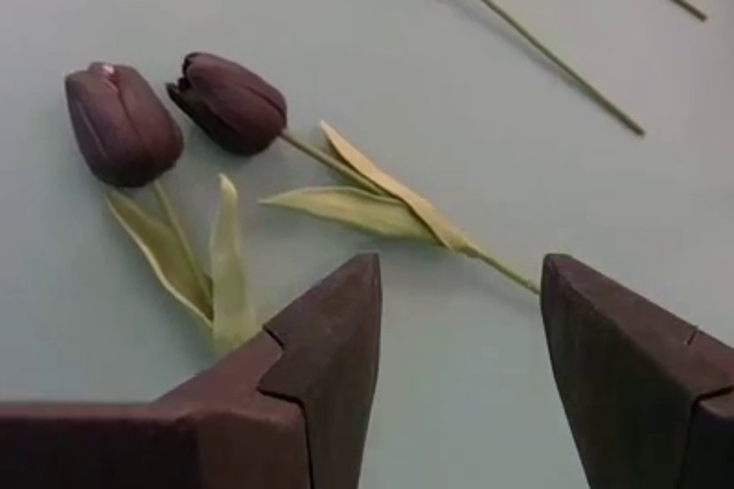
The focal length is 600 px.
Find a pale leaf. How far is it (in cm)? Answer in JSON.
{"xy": [155, 239], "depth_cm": 22.0}
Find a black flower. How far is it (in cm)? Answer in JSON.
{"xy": [122, 120], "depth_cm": 20.6}
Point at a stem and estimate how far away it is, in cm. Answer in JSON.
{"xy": [620, 114], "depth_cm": 38.1}
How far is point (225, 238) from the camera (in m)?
0.213
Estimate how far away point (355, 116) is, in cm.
28.7
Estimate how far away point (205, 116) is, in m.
0.231
